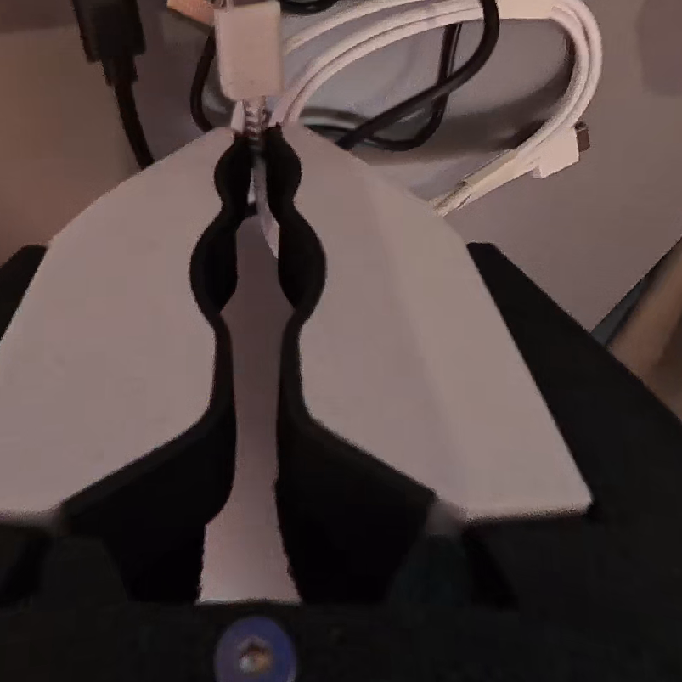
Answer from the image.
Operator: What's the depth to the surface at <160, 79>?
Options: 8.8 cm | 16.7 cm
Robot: 16.7 cm
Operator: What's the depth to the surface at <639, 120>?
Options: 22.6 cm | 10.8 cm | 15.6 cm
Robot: 22.6 cm
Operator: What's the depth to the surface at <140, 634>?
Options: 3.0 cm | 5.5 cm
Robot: 5.5 cm
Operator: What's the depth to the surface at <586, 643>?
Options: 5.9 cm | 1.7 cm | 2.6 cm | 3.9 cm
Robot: 5.9 cm
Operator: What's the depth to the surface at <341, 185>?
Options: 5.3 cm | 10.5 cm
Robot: 10.5 cm
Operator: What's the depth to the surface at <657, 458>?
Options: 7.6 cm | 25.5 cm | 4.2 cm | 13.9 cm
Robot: 7.6 cm
